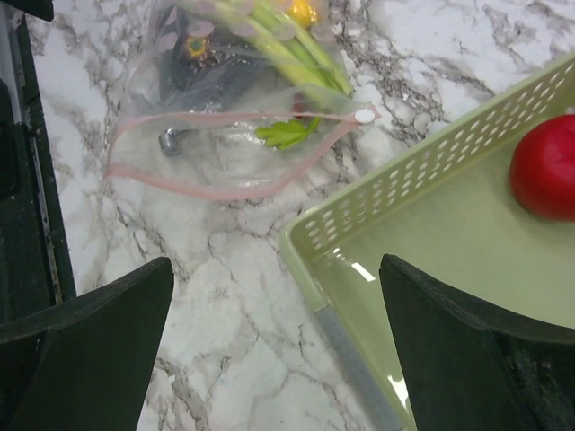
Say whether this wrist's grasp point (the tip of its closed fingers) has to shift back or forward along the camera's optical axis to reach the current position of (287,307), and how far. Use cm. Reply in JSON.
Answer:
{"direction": "forward", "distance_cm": 16.6}

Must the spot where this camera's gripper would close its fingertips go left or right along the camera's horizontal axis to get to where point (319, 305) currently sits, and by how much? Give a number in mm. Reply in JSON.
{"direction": "right", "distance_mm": 25}

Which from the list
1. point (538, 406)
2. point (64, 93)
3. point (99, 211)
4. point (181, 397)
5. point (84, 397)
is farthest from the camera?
point (64, 93)

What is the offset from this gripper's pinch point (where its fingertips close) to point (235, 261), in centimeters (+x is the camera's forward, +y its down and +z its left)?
(19.0, 2.3, 4.6)

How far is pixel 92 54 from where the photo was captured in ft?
1.61

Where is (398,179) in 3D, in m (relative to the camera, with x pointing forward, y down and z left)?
(0.276, -0.030, -0.085)

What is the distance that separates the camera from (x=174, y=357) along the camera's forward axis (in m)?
0.32

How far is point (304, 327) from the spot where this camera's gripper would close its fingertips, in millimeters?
175

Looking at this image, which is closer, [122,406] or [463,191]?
[122,406]

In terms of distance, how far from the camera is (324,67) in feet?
1.10

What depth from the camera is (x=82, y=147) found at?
431 millimetres

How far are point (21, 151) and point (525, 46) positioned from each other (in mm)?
608

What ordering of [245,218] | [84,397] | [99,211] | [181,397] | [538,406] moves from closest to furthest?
[538,406] → [84,397] → [181,397] → [245,218] → [99,211]

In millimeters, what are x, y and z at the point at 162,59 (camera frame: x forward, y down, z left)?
(340, -153, 124)

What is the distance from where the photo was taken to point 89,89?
0.47 metres

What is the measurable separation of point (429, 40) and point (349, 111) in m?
0.19

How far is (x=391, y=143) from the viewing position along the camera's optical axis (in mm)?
355

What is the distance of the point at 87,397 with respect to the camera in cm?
8.5

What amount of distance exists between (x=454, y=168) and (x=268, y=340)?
0.23m

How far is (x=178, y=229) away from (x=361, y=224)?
186 millimetres

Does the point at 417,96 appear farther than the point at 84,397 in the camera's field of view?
Yes

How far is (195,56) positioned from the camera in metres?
0.33

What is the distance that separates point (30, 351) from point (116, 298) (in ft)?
0.11

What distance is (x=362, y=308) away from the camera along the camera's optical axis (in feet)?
0.99

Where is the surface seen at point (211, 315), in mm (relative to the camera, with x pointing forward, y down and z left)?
(325, 91, 72)

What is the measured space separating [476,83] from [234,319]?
339 millimetres

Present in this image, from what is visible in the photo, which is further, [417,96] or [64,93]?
[64,93]
